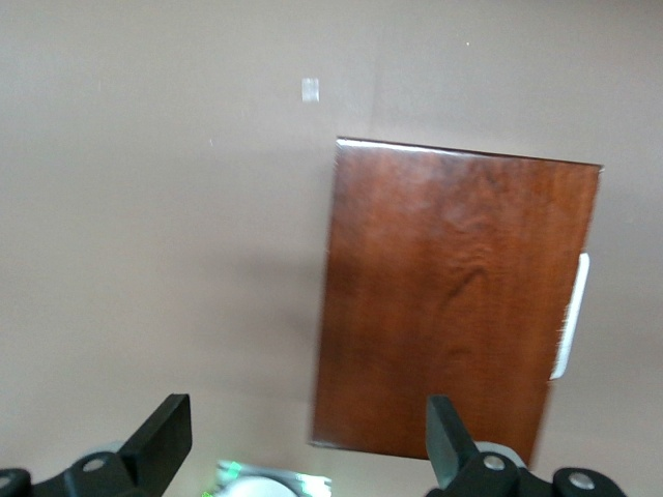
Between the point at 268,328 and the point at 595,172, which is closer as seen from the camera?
the point at 595,172

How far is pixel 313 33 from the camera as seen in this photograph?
1.841ft

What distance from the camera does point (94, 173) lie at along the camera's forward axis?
0.619m

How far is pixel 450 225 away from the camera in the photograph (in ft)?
1.301

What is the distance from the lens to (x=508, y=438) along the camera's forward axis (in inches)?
17.36

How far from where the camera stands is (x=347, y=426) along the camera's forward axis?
1.465ft

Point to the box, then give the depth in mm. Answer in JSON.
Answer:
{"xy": [456, 299], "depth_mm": 412}

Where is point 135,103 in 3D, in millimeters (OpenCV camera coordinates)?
(-298, -224, 594)

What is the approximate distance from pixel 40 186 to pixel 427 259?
2.002 feet

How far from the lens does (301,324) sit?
651 mm

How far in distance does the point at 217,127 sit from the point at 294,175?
13.5cm

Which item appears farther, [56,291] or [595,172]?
[56,291]

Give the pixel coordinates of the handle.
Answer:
(573, 315)

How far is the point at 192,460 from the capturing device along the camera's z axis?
0.715 metres

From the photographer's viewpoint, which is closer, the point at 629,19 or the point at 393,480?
the point at 629,19

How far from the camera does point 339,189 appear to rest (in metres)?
0.396

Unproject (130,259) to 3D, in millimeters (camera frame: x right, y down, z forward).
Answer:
(-330, 10, 644)

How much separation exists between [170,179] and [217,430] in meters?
0.435

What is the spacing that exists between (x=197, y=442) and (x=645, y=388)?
75.6cm
